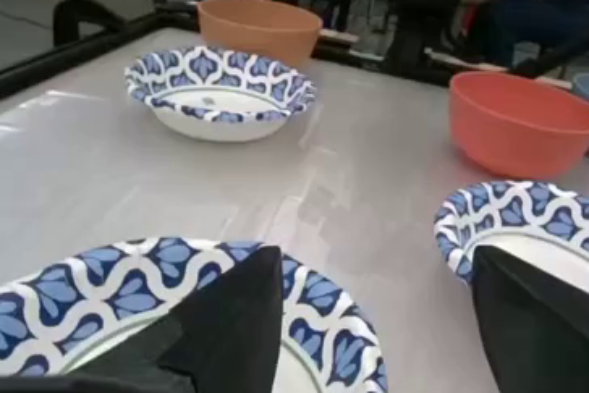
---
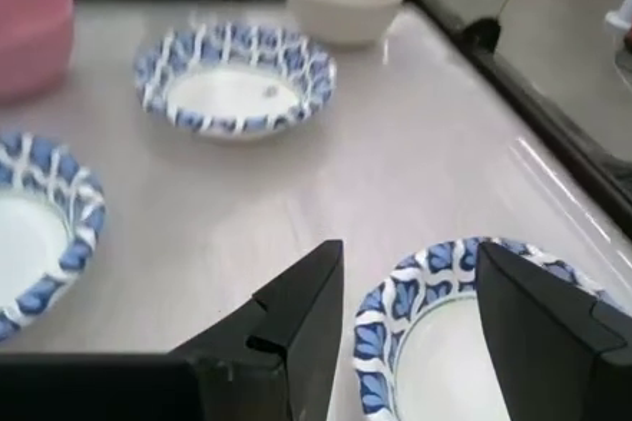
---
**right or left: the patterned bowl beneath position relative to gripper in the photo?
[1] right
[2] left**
[1] right

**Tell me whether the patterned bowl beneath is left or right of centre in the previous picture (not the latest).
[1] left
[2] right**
[1] left

